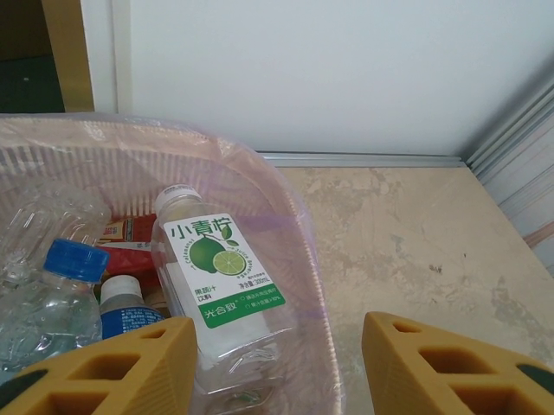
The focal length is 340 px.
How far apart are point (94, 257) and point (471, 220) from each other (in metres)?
0.825

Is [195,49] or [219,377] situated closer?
[219,377]

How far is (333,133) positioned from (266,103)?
0.205 metres

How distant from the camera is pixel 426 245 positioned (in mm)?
694

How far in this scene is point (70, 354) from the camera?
2.78 inches

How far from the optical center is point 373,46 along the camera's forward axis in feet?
2.095

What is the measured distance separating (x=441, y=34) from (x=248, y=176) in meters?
0.609

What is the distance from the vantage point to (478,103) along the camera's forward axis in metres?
0.863

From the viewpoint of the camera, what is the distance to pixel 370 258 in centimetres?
62.9

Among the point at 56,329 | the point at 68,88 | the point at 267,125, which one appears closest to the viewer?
the point at 56,329

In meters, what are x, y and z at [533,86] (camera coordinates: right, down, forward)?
(0.645, -0.296, 0.828)

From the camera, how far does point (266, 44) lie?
1.909 feet

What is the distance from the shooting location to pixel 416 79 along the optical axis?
0.739 meters

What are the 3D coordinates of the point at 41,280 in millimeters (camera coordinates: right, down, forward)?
(-137, 45, 197)

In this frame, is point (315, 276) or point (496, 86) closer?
point (315, 276)

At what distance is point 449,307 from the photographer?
61.6cm

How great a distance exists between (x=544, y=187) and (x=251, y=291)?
36.21 inches
